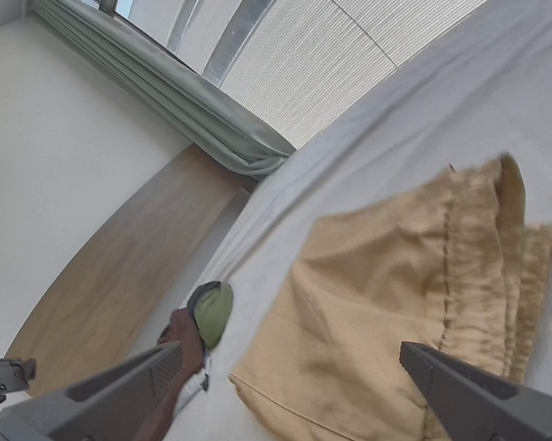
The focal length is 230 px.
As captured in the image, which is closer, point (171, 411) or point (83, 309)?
point (171, 411)

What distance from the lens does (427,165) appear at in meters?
0.239

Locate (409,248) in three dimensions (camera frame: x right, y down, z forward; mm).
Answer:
(85, 18, 135)

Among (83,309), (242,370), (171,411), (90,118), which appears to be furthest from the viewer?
(90,118)

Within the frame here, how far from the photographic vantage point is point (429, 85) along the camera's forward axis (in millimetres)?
377

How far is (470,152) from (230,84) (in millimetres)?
1259

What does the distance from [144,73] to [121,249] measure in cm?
96.6

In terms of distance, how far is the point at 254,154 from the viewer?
4.170 feet

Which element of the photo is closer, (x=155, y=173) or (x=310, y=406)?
(x=310, y=406)

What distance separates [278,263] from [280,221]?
0.166 m

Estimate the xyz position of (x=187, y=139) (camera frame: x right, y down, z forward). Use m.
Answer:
(-0.541, -0.495, 1.342)

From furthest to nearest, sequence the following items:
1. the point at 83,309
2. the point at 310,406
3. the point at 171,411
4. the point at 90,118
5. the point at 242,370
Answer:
the point at 90,118 → the point at 83,309 → the point at 171,411 → the point at 242,370 → the point at 310,406

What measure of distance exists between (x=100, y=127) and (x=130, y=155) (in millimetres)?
261

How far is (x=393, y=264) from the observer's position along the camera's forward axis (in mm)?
141

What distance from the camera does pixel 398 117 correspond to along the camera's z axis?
1.312 feet

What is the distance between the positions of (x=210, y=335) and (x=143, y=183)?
0.969 m

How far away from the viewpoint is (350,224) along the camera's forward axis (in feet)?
0.821

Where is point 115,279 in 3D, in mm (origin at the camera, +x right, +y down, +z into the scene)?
(-657, 233, 832)

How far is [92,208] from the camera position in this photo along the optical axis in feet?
3.010

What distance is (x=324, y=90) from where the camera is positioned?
1.026 metres

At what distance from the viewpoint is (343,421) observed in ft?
0.334

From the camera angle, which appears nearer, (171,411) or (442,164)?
(442,164)

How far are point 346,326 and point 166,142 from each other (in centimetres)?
142.2
